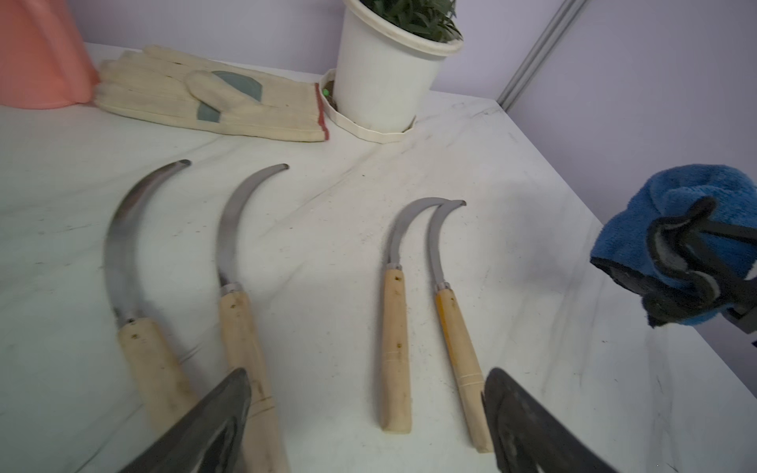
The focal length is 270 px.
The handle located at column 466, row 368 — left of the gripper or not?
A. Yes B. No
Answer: B
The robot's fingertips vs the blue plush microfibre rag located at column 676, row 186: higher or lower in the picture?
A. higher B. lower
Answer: B
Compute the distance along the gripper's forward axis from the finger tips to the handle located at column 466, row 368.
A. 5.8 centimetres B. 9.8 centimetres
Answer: B
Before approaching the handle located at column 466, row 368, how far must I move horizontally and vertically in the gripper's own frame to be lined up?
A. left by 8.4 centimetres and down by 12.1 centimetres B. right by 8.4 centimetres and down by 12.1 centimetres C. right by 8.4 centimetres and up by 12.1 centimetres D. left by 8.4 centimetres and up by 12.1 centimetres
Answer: B
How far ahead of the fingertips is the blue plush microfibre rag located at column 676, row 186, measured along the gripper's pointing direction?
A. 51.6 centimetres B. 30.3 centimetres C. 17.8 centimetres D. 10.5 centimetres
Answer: C
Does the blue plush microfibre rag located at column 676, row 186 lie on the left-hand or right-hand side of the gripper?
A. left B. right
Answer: B
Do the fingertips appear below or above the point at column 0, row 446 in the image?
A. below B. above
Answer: B
